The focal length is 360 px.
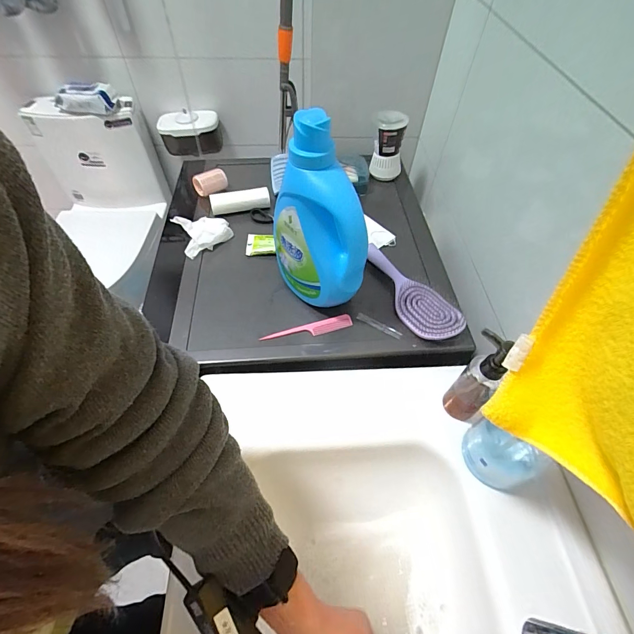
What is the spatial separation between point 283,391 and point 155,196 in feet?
3.855

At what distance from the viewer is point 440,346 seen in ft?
1.871

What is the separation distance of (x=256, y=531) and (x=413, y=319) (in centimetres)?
39.6

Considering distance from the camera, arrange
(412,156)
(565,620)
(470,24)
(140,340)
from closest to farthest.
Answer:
(140,340), (565,620), (470,24), (412,156)

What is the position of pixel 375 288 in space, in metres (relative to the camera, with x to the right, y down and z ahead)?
(0.104, -0.050, 0.629)

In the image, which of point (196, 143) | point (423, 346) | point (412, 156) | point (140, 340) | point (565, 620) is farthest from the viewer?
point (196, 143)

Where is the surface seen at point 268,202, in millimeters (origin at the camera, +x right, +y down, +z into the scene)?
(-103, -241, 749)

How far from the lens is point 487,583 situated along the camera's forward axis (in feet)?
1.469

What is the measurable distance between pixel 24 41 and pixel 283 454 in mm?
1422

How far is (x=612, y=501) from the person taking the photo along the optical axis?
0.896 ft

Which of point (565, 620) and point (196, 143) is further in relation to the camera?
point (196, 143)

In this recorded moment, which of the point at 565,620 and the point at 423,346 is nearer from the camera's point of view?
the point at 565,620

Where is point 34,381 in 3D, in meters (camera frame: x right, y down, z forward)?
(-0.138, 0.032, 0.175)

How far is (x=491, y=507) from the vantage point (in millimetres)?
465

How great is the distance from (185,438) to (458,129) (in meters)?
0.816

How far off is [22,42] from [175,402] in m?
1.426

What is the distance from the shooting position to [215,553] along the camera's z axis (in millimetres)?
295

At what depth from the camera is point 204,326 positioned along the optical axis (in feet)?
1.927

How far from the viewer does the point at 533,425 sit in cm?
31.5

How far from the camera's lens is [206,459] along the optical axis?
0.904ft

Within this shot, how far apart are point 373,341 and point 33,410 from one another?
0.460 meters

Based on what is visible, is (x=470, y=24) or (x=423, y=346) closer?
(x=423, y=346)

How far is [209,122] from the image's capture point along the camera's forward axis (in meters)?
1.230
